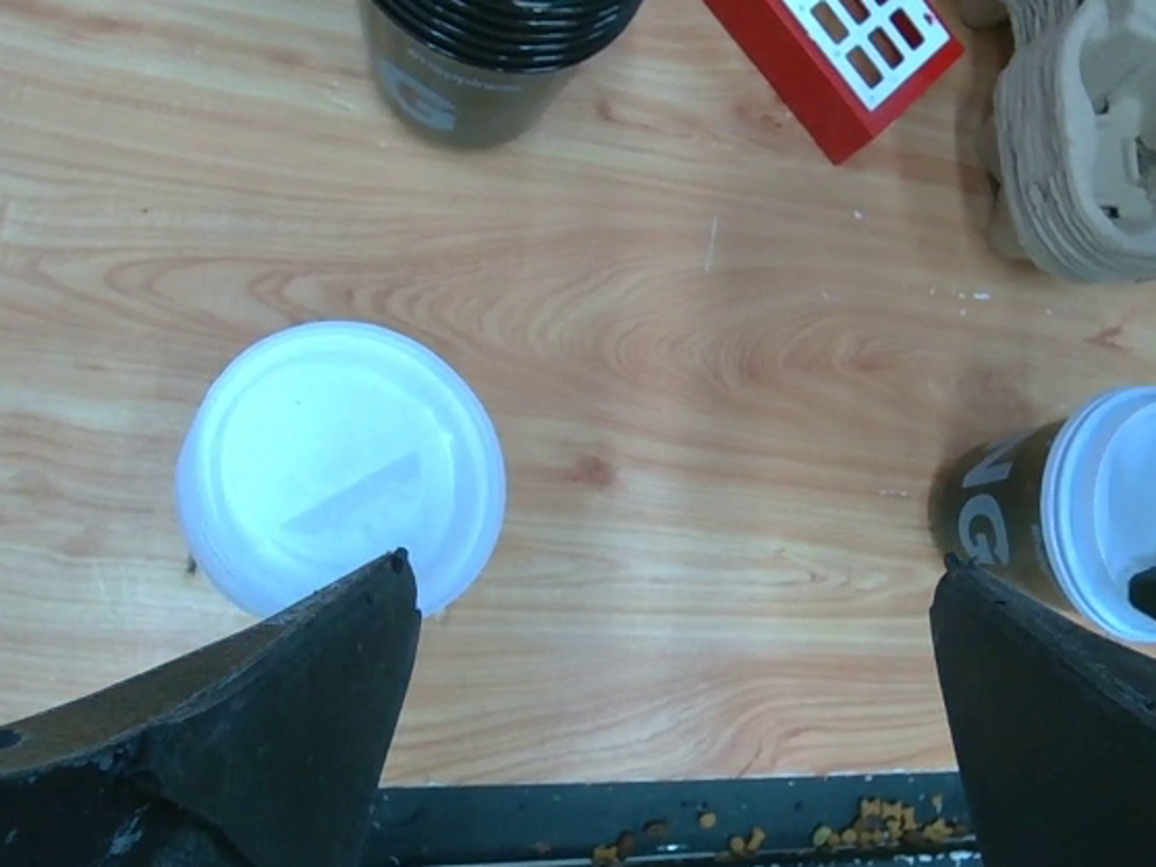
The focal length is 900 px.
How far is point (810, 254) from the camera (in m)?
0.377
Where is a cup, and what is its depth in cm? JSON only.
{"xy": [486, 34], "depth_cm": 23.0}
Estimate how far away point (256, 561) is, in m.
0.248
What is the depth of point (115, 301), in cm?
28.7
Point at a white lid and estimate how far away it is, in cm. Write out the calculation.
Pixel: (339, 463)
Edge pixels: (177, 468), (503, 468)
Apparent span = 503 - 177 = 326 px
True span ≈ 9.2 cm
Depth = focal length * true span / apparent span = 900 * 9.2 / 326 = 25.4 cm
